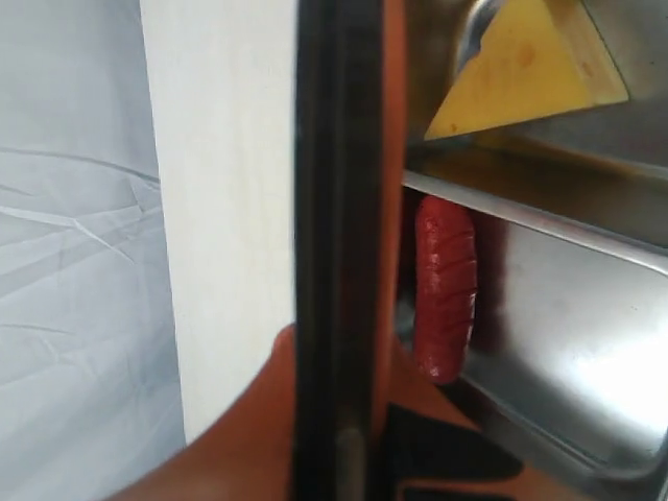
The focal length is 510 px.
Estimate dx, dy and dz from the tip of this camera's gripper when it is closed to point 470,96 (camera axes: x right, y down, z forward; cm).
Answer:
(5.1, -8.2, 7.9)

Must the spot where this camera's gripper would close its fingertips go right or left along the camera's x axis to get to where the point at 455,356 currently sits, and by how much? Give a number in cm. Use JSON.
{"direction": "right", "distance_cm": 5.4}

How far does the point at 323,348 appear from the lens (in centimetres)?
6.4

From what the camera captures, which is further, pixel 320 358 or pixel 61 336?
pixel 61 336

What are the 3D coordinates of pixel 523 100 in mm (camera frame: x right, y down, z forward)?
(66, -44, 180)

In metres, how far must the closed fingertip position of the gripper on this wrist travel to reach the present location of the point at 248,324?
0.347

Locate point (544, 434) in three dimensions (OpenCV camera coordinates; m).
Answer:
(0.095, 0.093, 0.233)

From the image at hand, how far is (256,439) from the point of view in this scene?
0.072 m

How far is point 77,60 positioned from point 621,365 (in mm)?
545

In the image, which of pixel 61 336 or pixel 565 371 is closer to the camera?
pixel 565 371

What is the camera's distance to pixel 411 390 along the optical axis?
8.7 cm

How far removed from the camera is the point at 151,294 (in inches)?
25.37

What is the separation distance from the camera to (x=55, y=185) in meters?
0.546

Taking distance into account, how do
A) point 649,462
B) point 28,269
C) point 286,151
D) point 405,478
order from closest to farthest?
point 405,478, point 649,462, point 286,151, point 28,269

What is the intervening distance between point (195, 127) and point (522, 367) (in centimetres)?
33.5

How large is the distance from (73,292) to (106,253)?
56 mm

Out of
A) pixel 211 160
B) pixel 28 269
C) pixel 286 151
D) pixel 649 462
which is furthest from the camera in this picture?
pixel 28 269

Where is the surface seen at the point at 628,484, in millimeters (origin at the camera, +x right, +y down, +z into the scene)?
(118, 103, 207)

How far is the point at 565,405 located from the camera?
227mm

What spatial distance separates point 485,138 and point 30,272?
51.4cm

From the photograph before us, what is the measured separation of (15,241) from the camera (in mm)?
535

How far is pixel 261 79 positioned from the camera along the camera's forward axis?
1.173ft

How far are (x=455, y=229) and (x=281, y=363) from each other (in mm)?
149

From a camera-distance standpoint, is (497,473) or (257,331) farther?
(257,331)

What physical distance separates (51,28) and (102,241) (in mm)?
227

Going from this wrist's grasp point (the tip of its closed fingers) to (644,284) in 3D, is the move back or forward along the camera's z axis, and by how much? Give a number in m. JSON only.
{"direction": "forward", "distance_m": 0.072}

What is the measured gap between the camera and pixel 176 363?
0.688 meters
